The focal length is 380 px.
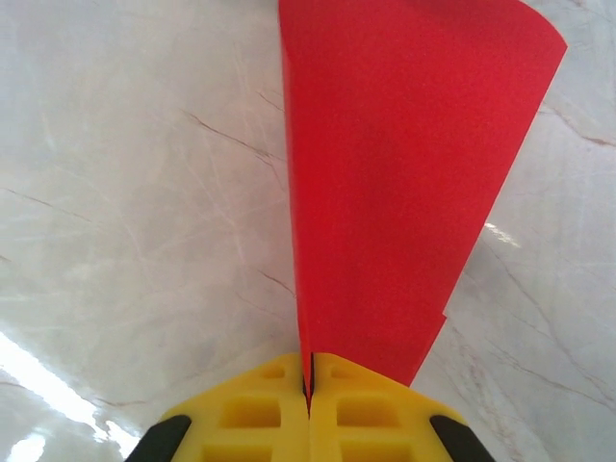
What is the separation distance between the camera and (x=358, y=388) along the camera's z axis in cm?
7.1

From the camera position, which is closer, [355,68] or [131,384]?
[131,384]

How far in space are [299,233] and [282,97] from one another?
4.3 cm

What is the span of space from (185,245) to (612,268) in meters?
0.14

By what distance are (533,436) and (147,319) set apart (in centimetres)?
11.5

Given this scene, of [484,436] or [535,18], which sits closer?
[484,436]

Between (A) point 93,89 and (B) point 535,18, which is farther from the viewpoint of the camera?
(B) point 535,18

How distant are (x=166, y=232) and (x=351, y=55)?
81 millimetres

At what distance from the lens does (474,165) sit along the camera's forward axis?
0.399 feet

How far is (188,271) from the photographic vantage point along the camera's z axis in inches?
4.14

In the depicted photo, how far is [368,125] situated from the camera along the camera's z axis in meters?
0.12

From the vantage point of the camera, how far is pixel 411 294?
4.40 inches

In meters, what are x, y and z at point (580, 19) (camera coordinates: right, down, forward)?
(0.102, -0.078, 0.138)

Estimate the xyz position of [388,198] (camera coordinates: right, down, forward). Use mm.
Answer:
(26, -10, 115)

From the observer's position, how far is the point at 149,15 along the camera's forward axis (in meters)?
0.12

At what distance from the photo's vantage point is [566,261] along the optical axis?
120mm

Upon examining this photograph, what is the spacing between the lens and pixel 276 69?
119 mm

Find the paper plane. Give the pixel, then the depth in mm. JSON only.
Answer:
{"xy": [404, 173], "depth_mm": 117}
